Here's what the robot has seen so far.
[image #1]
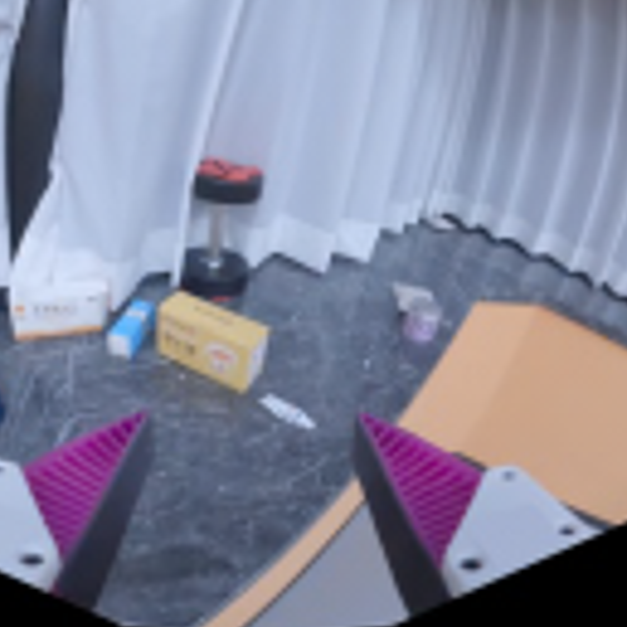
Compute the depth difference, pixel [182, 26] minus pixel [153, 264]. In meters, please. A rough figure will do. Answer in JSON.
{"value_m": -0.34}

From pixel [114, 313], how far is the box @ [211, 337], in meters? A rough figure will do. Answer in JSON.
{"value_m": 0.25}

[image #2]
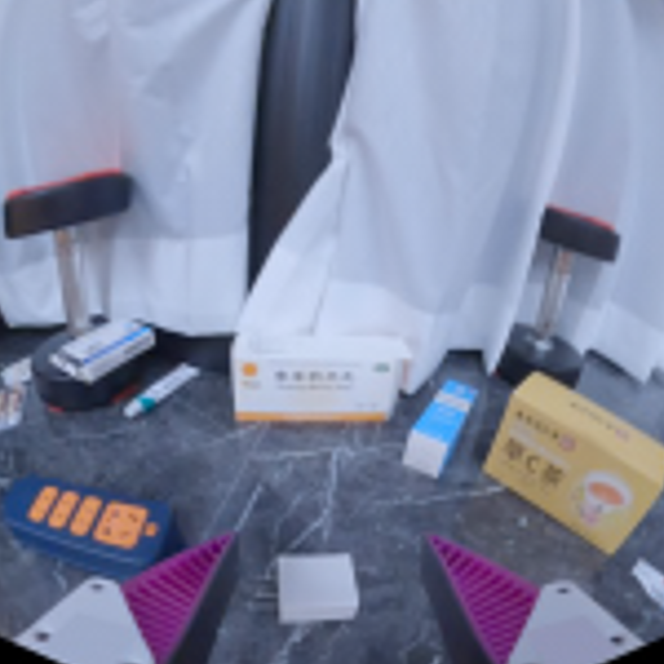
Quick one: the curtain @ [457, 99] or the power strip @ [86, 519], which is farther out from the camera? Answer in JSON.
{"value": "curtain"}

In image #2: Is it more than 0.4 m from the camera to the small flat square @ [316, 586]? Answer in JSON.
{"value": false}

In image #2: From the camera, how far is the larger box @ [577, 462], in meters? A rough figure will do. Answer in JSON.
{"value_m": 0.27}

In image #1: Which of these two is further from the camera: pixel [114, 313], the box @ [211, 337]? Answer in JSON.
{"value": "pixel [114, 313]"}

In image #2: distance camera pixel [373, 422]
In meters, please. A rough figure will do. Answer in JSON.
{"value_m": 0.42}

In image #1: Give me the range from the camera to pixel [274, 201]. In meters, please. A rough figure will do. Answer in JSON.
{"value_m": 0.95}

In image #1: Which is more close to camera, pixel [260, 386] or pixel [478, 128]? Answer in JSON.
{"value": "pixel [260, 386]"}

